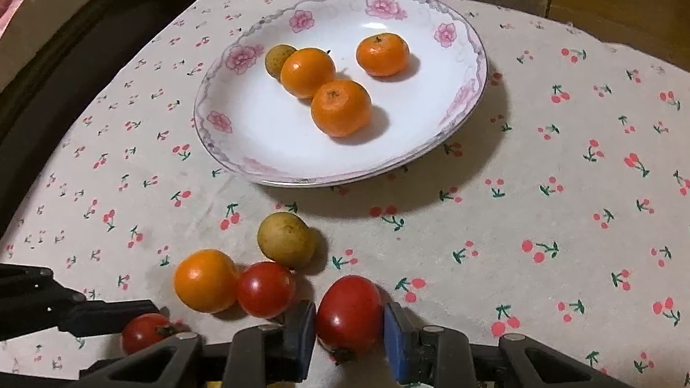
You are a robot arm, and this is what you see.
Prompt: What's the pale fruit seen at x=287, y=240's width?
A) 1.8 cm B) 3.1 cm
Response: B)

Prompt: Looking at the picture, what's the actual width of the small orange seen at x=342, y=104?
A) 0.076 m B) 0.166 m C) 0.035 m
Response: C)

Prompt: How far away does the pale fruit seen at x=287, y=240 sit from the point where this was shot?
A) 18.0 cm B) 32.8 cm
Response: A)

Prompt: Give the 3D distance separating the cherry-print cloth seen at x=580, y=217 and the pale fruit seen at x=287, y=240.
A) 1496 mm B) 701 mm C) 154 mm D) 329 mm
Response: C)

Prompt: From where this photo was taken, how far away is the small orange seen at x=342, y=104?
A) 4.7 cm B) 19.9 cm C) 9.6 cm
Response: B)

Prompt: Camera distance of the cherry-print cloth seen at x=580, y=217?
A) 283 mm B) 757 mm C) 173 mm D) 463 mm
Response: C)

